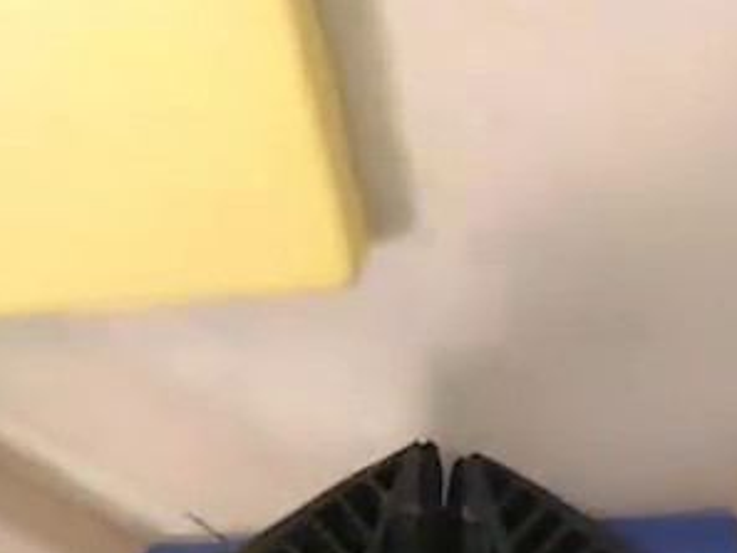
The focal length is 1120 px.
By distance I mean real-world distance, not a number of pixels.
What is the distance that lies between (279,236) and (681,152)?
41 mm

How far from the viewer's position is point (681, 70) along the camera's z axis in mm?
107

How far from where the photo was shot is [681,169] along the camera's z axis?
0.112 metres

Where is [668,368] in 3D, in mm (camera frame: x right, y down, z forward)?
(33, 10, 122)

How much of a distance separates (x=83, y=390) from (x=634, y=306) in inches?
2.52

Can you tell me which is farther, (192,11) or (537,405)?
(537,405)

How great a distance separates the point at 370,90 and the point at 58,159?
31 mm

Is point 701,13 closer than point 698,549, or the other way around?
point 701,13

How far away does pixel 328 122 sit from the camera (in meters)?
0.111

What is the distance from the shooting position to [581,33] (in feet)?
0.353

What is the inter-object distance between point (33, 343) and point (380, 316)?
0.040m

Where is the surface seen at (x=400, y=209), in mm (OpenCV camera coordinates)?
(3, -7, 119)

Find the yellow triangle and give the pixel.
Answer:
[63,35]

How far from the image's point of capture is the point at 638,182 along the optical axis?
0.113 metres

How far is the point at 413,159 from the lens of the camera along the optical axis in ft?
0.381

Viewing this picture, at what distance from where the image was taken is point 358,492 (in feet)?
0.385

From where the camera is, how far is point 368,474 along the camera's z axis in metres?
0.119

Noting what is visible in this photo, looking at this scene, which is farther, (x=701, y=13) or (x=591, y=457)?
(x=591, y=457)
